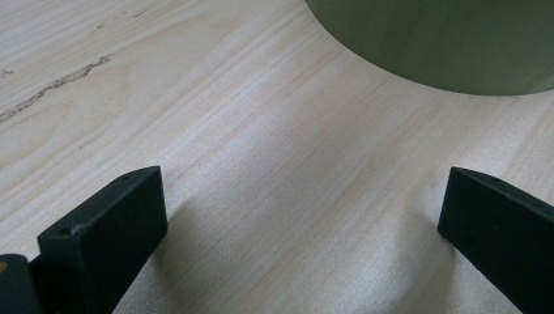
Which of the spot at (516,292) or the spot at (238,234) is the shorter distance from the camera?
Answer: the spot at (516,292)
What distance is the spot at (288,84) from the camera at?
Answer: 125 millimetres
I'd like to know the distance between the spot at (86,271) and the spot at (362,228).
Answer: 79 millimetres
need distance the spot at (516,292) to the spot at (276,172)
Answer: 74 millimetres
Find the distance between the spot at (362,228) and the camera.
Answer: 97 millimetres
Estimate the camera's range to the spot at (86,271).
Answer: 53 millimetres
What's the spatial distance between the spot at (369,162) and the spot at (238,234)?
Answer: 55 millimetres
